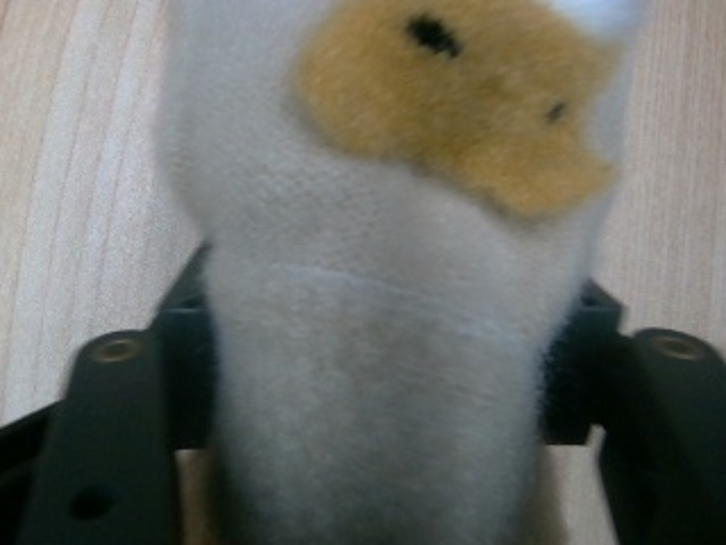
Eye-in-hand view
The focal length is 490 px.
5 centimeters: is the surface at <395, 325> farther than that from the camera?
1) Yes
2) No
1)
So is the surface at <488, 407> further from the camera than 3 centimeters, would you say?
1) Yes
2) No
1)
Camera-to-surface at <454, 291> range?
1) 33.6 centimeters
2) 7.2 centimeters
3) 15.6 centimeters
4) 3.3 centimeters
2)
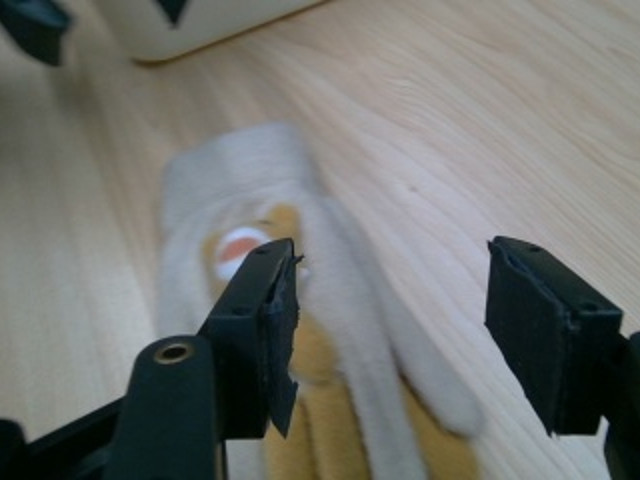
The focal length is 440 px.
30 centimeters: is the surface at <257, 197> farther than that from the camera?
1) Yes
2) No
2)
So is the surface at <567, 307> further from the camera than 3 centimeters, would you say?
1) Yes
2) No
1)
Camera-to-surface at <343, 153> range?
1) 9.0 centimeters
2) 25.9 centimeters
3) 15.3 centimeters
2)
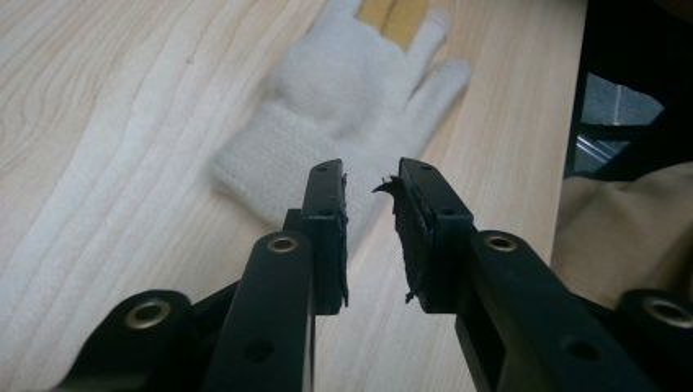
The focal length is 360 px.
10 centimeters: is the surface at <345, 56> farther than that from the camera?
1) No
2) Yes
2)
So is the surface at <196, 355> further from the camera than 10 centimeters, would you say?
1) Yes
2) No
2)
Camera-to-surface at <30, 330> range?
1) 27.2 centimeters
2) 56.2 centimeters
3) 13.2 centimeters
3)
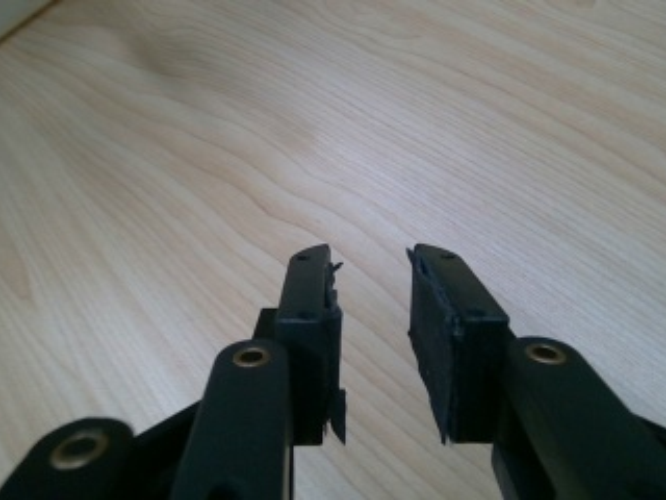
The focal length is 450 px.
30 centimeters: is the surface at <544, 232> farther than that from the camera?
1) Yes
2) No
2)
So is the surface at <1, 440> further from the camera than 10 centimeters, would you say?
1) No
2) Yes
2)
Camera-to-surface at <515, 361> range?
1) 14.6 centimeters
2) 6.8 centimeters
2)
